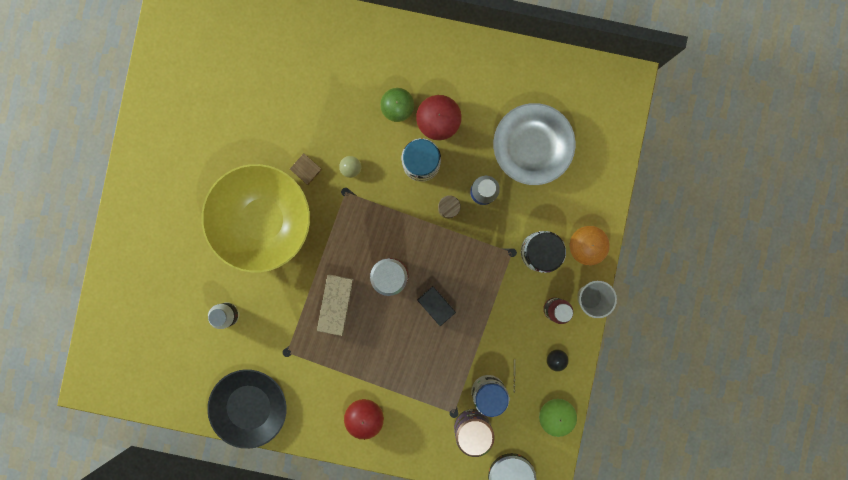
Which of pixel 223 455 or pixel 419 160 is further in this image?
pixel 223 455

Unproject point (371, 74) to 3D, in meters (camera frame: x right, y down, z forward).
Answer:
(-0.096, -0.302, 2.020)

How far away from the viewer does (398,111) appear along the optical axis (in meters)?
1.965

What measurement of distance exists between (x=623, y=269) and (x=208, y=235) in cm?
117.3

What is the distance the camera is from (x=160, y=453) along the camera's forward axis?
270.5 cm

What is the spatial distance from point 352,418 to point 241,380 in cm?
21.9

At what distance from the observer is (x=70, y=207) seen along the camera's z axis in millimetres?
2730

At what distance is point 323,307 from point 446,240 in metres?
0.215

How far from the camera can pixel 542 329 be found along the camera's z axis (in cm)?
201.5

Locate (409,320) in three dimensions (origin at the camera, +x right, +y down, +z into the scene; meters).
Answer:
(-0.022, 0.124, 1.704)

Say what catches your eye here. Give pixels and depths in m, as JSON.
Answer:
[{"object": "plate", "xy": [246, 409], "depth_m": 2.010}, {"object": "can", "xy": [389, 276], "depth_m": 1.570}]

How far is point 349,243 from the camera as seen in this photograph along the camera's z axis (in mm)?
1705

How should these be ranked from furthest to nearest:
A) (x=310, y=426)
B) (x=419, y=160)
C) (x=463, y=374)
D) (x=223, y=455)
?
(x=223, y=455), (x=310, y=426), (x=419, y=160), (x=463, y=374)

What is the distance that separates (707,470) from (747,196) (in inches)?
26.87

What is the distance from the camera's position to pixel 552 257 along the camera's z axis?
1918 mm

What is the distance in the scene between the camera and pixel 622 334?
2.728 m

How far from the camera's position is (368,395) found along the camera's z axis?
2.014 m

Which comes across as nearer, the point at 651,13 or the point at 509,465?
the point at 509,465
